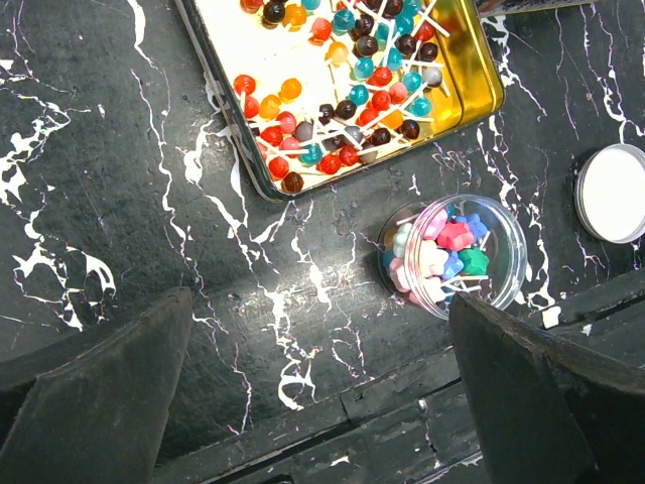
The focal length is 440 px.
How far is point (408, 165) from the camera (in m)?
0.327
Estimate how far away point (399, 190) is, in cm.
32.6
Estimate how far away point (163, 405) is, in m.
0.124
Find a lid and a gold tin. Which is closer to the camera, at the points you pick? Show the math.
Lid: pixel (617, 194), depth ≈ 37.9 cm
Gold tin: pixel (474, 100), depth ≈ 30.5 cm
Comparison: 30.5 < 37.9
Answer: gold tin
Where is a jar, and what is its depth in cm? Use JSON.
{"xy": [450, 239], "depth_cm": 29.7}
